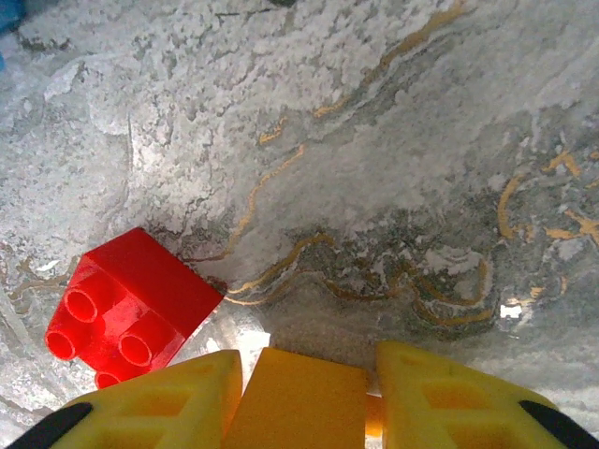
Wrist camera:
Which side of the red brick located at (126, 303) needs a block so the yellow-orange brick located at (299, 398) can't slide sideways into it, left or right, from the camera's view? right
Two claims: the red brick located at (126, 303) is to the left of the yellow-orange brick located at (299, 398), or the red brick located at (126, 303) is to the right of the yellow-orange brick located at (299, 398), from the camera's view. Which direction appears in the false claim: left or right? right
